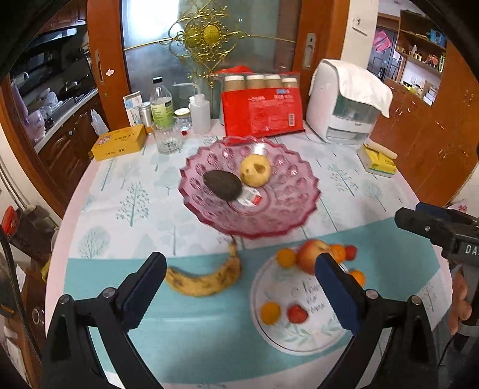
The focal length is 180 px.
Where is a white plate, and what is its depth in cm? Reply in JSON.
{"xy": [302, 335], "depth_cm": 22.9}
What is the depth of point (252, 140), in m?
0.432
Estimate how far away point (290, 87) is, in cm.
48.4
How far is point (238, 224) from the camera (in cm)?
32.4
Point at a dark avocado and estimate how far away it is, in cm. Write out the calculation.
Pixel: (222, 185)
Edges: (205, 173), (240, 194)
Size in the image = √((240 − 205)² + (194 − 173)²) = 41 px
Actual size ≈ 8.1 cm
Depth = focal length × actual size ÷ size in the image = 180 × 8.1 ÷ 41 = 35.6 cm
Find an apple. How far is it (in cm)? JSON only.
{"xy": [311, 256], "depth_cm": 26.5}
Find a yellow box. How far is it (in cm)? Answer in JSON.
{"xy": [120, 146], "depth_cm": 46.5}
